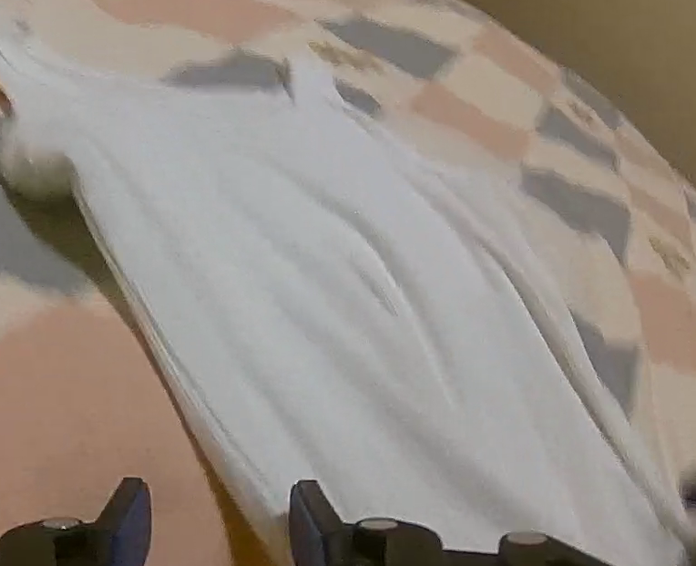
From the lens, the point at [29, 336] is about 17.0 centimeters away.
From the lens, the point at [692, 222] is about 83.6 centimeters away.
From the lens, the point at [471, 43] is about 81.9 centimeters away.
From the lens, the point at [518, 136] is about 69.2 centimeters away.
From the lens, the point at [431, 34] is about 79.1 centimeters away.
From the lens, the point at [535, 87] is about 86.2 centimeters away.
The 3D distance between the point at [212, 470] and the point at [471, 43] comes to 75.9 centimeters.
